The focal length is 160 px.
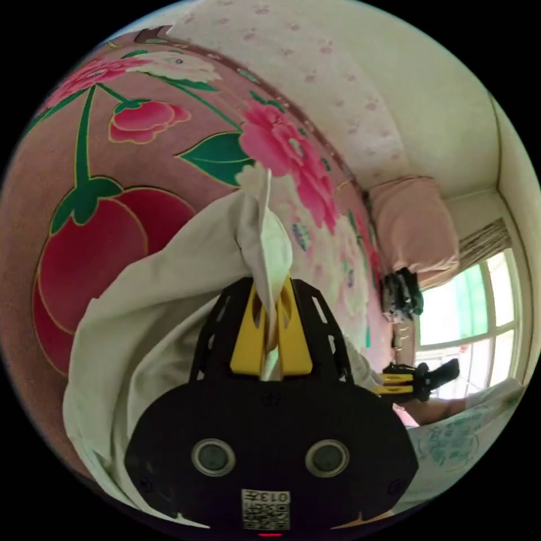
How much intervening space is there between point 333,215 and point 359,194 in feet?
3.596

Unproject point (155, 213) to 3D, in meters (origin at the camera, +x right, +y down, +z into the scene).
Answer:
(-0.138, -0.073, 0.150)

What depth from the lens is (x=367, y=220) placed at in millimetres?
1211

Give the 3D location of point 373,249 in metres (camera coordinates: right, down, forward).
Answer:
(0.785, -0.197, 1.089)

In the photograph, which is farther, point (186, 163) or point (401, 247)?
point (401, 247)

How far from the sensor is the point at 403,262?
112.6 centimetres

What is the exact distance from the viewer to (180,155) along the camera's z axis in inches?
6.99

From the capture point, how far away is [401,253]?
1.143 meters

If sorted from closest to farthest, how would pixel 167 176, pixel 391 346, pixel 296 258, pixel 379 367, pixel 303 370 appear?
pixel 303 370
pixel 167 176
pixel 296 258
pixel 379 367
pixel 391 346

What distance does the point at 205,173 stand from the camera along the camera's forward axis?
8.15 inches

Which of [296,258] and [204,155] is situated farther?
[296,258]

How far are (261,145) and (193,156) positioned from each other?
8.78 inches

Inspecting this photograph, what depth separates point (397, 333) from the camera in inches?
47.61

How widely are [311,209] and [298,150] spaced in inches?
12.25

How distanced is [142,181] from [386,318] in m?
1.450

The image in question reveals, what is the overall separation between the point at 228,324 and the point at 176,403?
0.046 metres

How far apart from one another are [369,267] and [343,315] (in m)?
0.566

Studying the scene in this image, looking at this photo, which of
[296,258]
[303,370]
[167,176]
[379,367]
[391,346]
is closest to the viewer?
[303,370]

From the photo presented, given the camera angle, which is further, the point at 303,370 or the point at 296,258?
the point at 296,258

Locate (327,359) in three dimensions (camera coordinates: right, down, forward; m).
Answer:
(0.025, 0.038, 0.063)

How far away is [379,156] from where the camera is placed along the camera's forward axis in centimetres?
103.3

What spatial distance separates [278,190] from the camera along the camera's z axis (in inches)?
13.12

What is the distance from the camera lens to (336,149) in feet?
3.567
